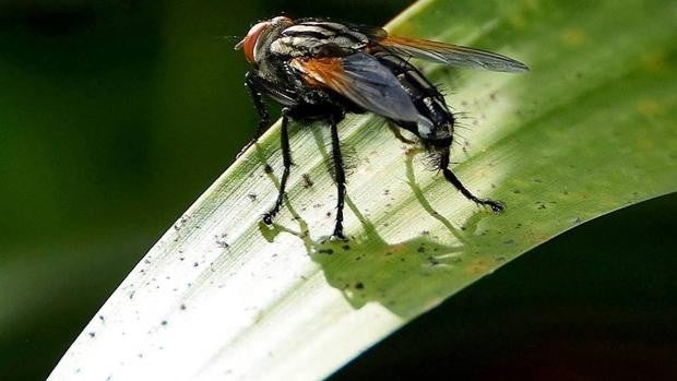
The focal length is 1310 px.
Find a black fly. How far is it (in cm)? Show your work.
Position in the image: (354, 86)
Edge pixels: (236, 47), (526, 69)
Span in the image = √((526 − 236)² + (69 − 47)²) = 291 px
Actual span ≈ 1.3 cm
Depth = focal length × actual span ÷ span in the image = 1310 × 1.3 ÷ 291 = 5.9 cm
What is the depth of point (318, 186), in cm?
5.5
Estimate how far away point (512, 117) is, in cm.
5.4
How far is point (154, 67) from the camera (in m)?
0.066
